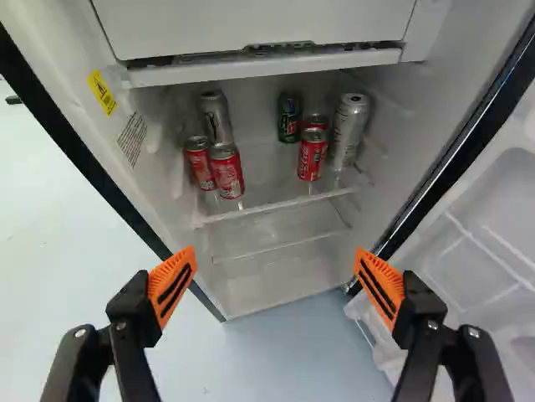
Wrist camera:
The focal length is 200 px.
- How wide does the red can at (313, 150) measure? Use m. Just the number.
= 0.054
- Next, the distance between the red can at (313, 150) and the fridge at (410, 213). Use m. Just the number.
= 0.217
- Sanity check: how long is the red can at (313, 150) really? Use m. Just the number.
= 0.110
